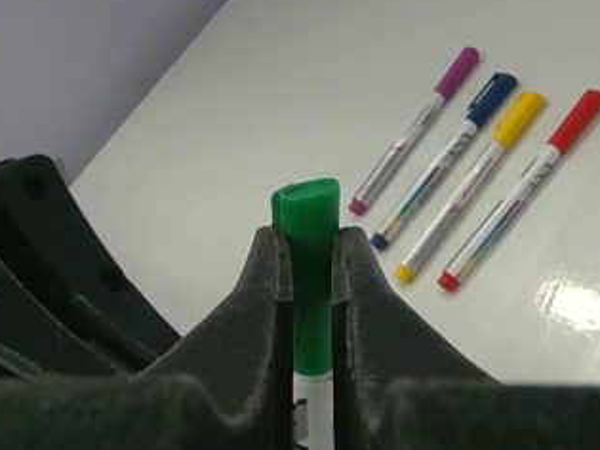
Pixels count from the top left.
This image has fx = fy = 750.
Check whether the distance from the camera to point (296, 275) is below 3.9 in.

no

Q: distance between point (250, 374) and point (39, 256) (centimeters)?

12.9 cm

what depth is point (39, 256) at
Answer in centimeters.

19.3 cm

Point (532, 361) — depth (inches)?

14.0 in

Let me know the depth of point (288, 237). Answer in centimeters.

13.9 cm

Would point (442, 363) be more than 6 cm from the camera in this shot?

yes

